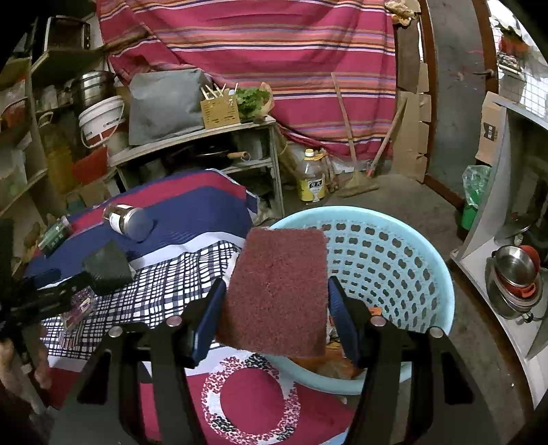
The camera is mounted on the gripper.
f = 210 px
So how far away from us is the light blue basket at column 411, row 261 in this picture?
Options: 0.249 m | 0.169 m | 0.367 m
=> 0.249 m
Which is further into the scene, point column 353, row 210 or point column 253, row 378?
Options: point column 253, row 378 | point column 353, row 210
=> point column 353, row 210
Which one is deeper in the image, point column 296, row 289 or point column 112, row 263?
Options: point column 112, row 263 | point column 296, row 289
=> point column 112, row 263
Give me the range from the camera to point column 285, row 148.
Options: 1.131 m | 0.648 m | 3.446 m | 1.974 m
=> 1.131 m
Please compute the straight-line distance between the light blue basket at column 411, row 261 and point column 285, row 148.
Options: 2.098 m | 1.013 m
=> 1.013 m
Is point column 289, row 186 more distant from the camera than 3 m?
Options: No | Yes
=> No
What is the depth value of point column 410, row 201?
Options: 1.173 m | 1.659 m
=> 1.173 m
Kindly provide the distance between point column 410, row 201 and point column 353, row 210.
Options: 4.718 m | 2.352 m | 9.467 m | 1.172 m
=> 1.172 m
